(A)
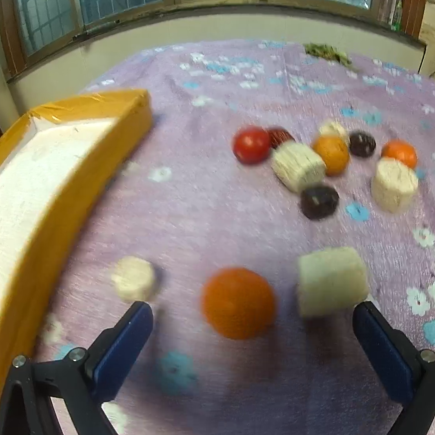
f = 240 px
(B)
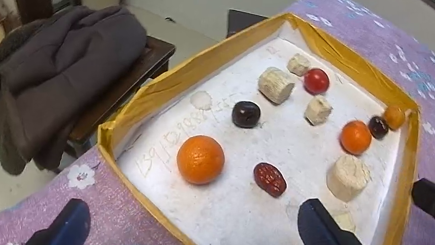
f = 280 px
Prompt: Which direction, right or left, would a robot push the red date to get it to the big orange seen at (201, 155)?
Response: Left.

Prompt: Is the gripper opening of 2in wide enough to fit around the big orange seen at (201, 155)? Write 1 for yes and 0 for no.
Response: 1

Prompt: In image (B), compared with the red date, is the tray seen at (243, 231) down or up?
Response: Down.

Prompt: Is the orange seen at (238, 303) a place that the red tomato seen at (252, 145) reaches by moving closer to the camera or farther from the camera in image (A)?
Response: Closer.

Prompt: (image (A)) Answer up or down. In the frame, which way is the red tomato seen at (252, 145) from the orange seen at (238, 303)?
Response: Up.

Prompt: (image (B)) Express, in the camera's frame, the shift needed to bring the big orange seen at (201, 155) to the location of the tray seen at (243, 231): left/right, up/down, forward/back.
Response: Right by 1.2in, down by 2.2in and back by 0.1in.

